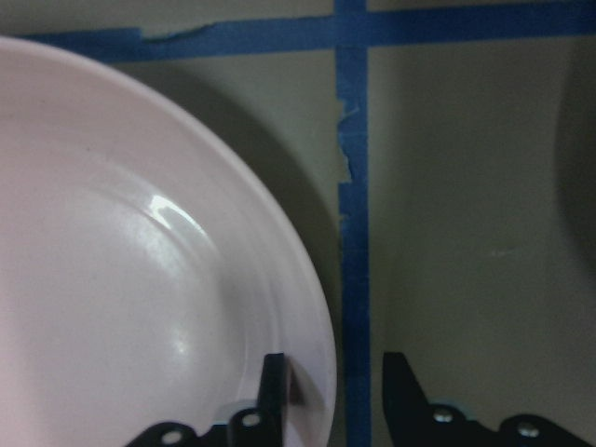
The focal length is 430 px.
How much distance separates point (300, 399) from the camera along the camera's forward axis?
0.474ft

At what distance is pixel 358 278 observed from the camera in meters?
0.153

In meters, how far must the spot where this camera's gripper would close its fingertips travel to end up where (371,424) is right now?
0.028

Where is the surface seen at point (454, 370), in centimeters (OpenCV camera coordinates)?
(5.8, 5.6, 16.2)

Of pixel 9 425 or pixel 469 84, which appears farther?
pixel 9 425

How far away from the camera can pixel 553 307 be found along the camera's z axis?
155 mm

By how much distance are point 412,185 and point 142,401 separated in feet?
0.415

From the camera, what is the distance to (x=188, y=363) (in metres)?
0.156

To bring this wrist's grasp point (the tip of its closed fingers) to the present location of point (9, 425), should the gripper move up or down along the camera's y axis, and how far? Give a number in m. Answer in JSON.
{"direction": "down", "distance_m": 0.020}

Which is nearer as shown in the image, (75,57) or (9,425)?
(75,57)

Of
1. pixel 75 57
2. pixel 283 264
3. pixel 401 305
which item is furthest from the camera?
pixel 401 305

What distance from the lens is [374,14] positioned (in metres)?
0.131

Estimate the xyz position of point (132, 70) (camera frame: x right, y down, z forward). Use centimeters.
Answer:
(-5.4, -4.8, 13.6)

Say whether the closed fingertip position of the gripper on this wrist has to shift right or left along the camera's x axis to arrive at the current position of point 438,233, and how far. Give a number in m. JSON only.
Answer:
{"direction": "right", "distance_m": 0.035}

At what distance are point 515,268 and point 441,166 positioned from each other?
4.6 cm

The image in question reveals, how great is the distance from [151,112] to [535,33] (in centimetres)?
11.7

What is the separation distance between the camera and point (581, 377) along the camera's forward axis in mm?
162

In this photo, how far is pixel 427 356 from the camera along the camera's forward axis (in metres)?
0.161

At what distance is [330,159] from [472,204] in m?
0.051

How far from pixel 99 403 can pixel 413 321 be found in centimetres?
12.2

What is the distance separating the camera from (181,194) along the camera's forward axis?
13.6 centimetres

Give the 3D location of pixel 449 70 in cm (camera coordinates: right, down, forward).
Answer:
(4.6, -4.8, 13.4)

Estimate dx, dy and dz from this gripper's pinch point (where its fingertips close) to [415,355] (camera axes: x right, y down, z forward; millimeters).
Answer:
(31, -9, 1)

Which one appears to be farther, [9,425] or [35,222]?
[9,425]

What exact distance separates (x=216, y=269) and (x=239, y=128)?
0.047 meters

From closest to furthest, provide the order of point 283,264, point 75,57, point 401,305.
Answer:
point 75,57, point 283,264, point 401,305

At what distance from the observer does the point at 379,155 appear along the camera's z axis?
14.2 centimetres
